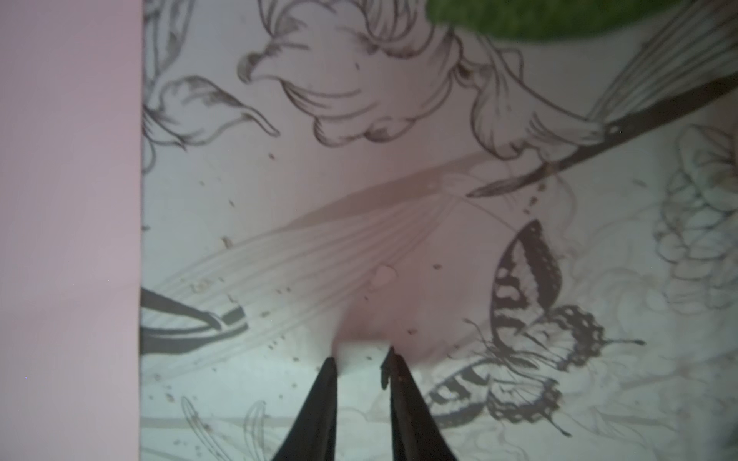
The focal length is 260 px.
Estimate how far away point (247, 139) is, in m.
0.077
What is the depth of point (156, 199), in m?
0.082
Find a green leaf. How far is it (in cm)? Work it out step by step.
Location: (560, 16)
Edge pixels: (431, 20), (637, 20)
Size in the image = 637 - 431 = 206 px
Actual size ≈ 5.4 cm
Depth = focal length × actual size / size in the image = 260 × 5.4 / 206 = 6.8 cm
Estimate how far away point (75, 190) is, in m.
0.082
